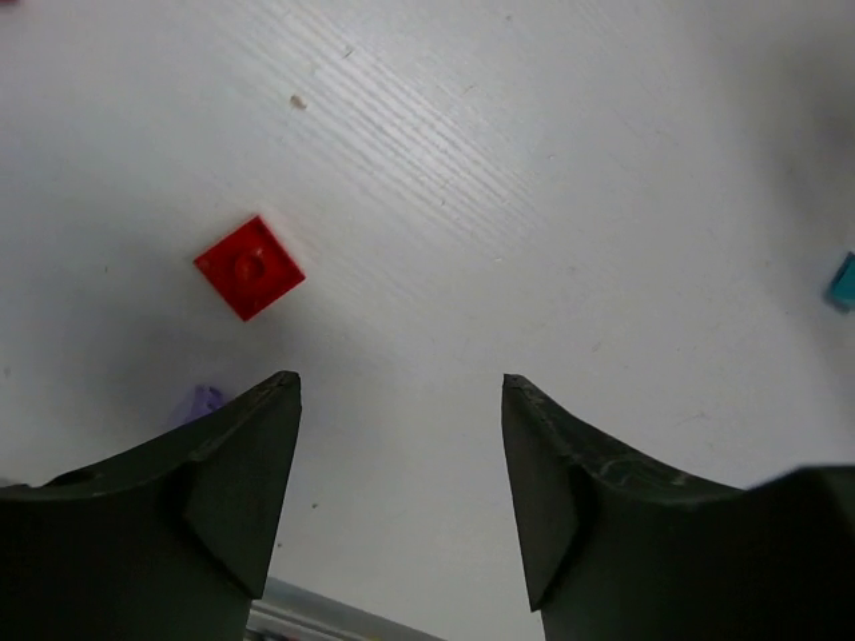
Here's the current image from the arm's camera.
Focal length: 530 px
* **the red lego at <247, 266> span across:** 3.1 centimeters
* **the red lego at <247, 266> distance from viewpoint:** 21.2 centimeters
